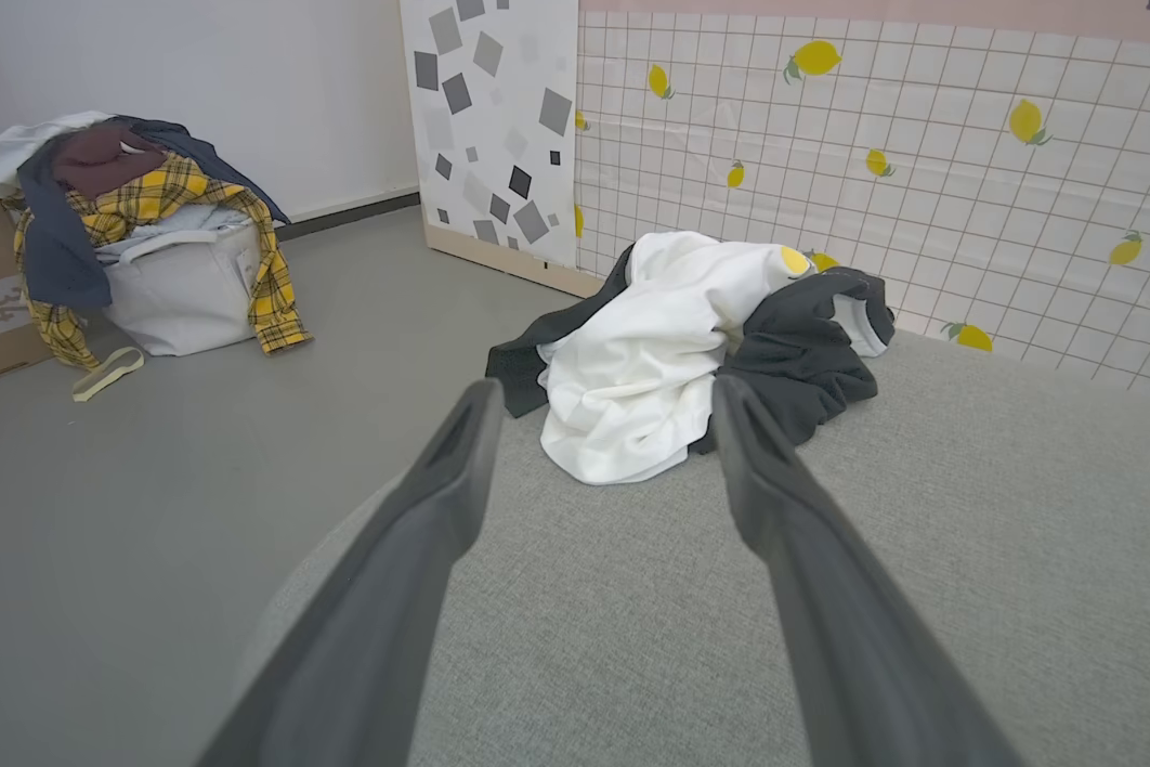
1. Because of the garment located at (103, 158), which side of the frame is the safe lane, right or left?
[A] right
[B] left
[A]
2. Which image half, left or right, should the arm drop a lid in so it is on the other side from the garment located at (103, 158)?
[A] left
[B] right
[B]
